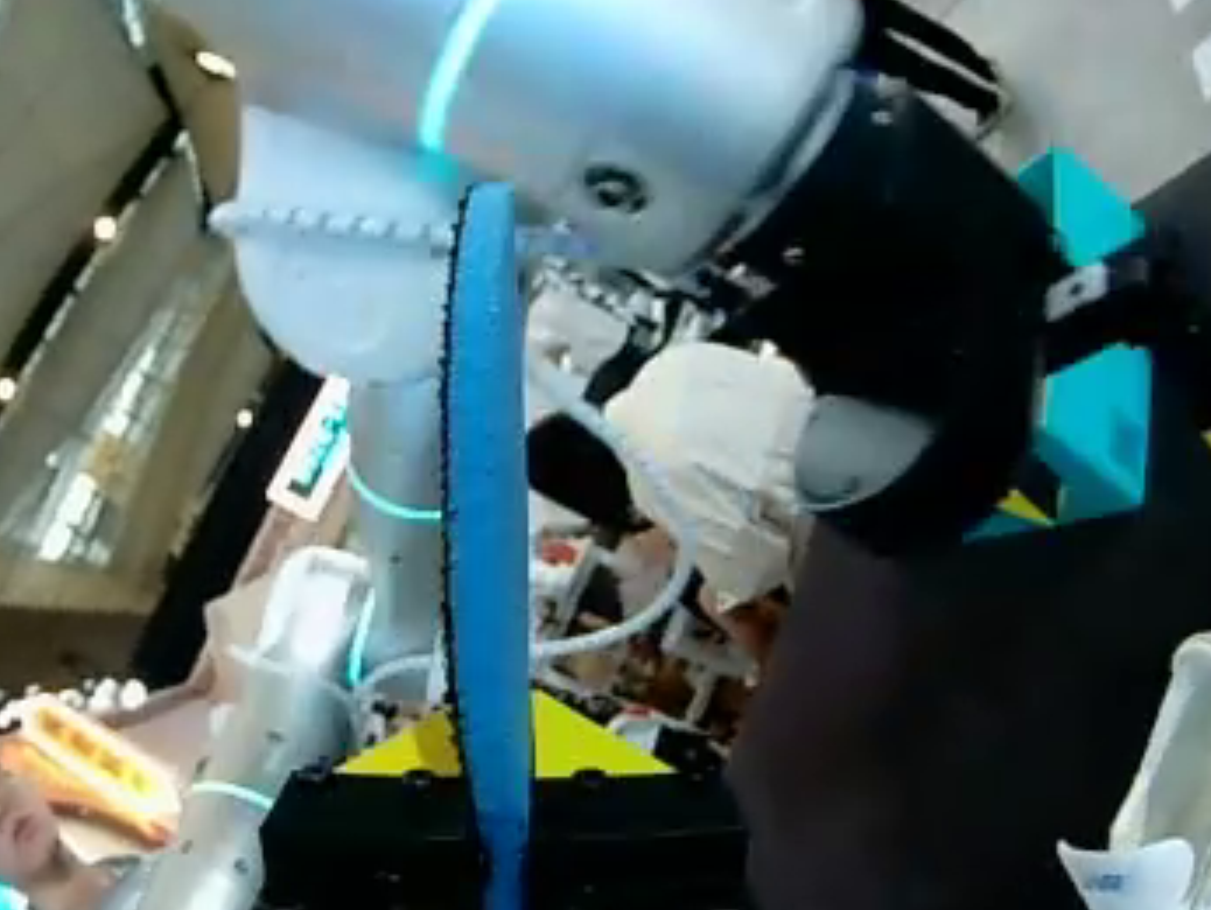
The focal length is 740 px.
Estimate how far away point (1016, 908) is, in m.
0.35
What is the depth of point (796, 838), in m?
0.67
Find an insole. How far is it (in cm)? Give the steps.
Location: (484, 582)
Edges: (450, 663), (534, 661)
Apparent span = √((534 − 450)² + (663 − 661)²) = 84 px
Physical span ≈ 1.0 cm
Distance from the camera = focal length × physical span / apparent span = 740 × 1.0 / 84 = 8.8 cm
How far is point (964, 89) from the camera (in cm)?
222.8
